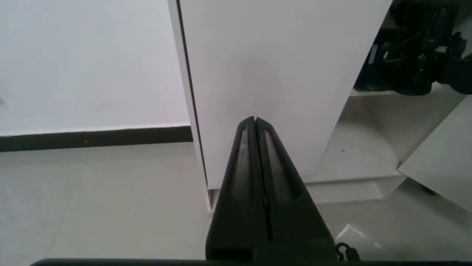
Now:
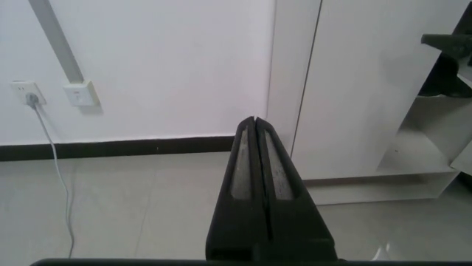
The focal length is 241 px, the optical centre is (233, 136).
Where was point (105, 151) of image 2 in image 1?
[25, 145]
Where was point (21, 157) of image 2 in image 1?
out of view
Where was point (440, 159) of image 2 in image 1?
[391, 161]
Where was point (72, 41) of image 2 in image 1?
out of view
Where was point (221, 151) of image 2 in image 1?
[158, 143]
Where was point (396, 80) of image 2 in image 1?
[310, 80]
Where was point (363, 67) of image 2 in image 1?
[257, 64]
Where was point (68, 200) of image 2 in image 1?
out of view
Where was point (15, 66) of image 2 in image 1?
out of view
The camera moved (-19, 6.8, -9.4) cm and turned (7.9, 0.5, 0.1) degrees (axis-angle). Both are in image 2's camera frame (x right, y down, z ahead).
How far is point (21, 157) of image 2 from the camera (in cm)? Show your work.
Same point in image 1: out of view, so can't triangulate
Estimated depth: about 73.0 cm
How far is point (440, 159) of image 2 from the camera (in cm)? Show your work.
Same point in image 1: (391, 161)
Lens distortion: too large to triangulate
Estimated depth: about 61.5 cm
